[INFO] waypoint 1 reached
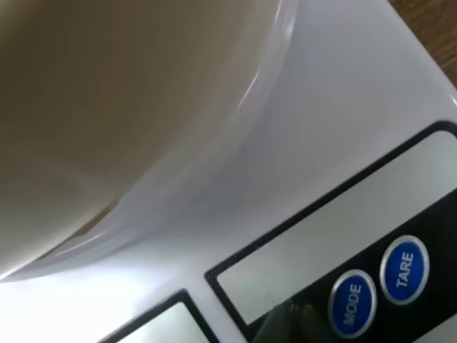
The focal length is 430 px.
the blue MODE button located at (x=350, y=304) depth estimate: 3.7 inches
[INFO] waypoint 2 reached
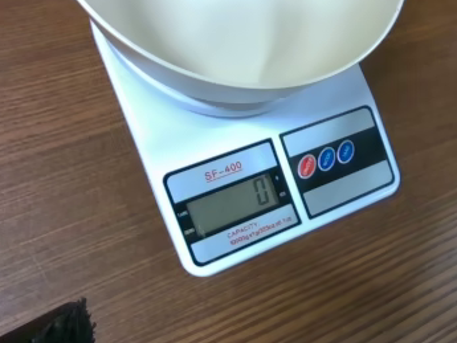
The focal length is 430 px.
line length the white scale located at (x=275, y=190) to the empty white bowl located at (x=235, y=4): 4.4 inches
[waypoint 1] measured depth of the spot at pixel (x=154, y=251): 4.1 inches
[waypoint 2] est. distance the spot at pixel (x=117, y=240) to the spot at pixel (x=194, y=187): 2.1 inches
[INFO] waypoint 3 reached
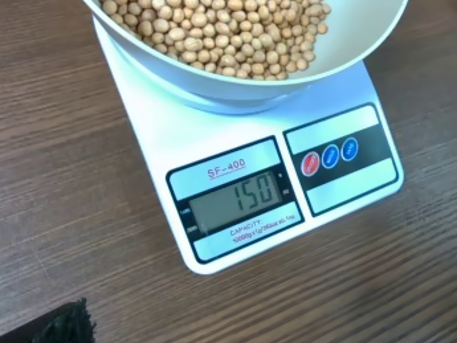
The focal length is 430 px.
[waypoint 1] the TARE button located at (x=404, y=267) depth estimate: 3.6 inches
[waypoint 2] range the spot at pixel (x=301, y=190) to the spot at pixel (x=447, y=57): 6.8 inches
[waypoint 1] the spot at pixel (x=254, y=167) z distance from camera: 4.0 inches
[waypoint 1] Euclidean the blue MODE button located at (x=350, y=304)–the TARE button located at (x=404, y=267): 0.6 inches
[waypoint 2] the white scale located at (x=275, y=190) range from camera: 10.1 inches
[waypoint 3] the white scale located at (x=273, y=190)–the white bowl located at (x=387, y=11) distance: 4.6 inches
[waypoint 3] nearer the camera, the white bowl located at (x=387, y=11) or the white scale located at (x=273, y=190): The white bowl
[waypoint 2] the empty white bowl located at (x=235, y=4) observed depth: 10.0 inches
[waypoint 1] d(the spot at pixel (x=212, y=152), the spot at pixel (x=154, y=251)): 1.0 inches
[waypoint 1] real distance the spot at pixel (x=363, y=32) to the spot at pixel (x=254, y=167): 1.6 inches
